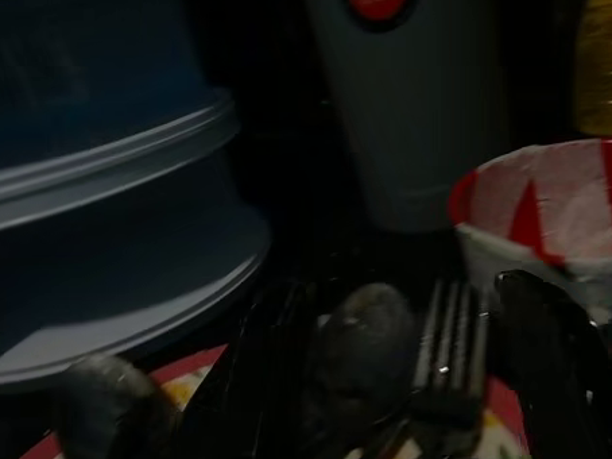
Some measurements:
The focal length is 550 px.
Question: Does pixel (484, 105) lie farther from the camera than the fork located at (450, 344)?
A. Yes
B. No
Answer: A.

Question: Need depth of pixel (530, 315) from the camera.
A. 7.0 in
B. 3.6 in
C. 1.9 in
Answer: B.

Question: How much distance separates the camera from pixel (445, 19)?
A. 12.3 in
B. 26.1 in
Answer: A.

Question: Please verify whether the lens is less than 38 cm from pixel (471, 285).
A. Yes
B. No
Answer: A.

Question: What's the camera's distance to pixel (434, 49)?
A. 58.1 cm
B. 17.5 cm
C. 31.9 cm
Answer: C.

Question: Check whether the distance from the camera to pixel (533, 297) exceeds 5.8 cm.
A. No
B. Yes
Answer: B.

